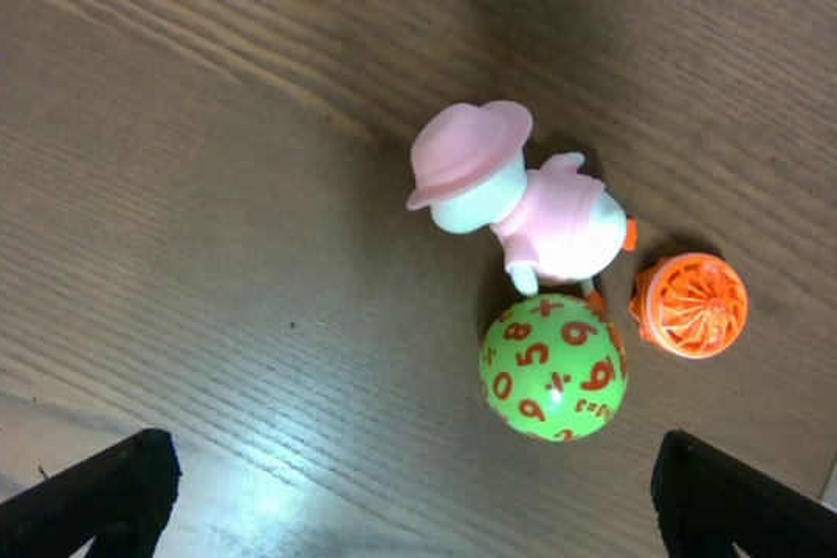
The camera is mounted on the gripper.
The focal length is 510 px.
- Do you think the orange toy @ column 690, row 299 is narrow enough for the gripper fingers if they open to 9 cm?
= yes
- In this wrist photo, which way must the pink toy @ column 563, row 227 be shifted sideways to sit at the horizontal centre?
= left
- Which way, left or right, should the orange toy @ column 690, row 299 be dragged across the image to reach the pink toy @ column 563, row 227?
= left
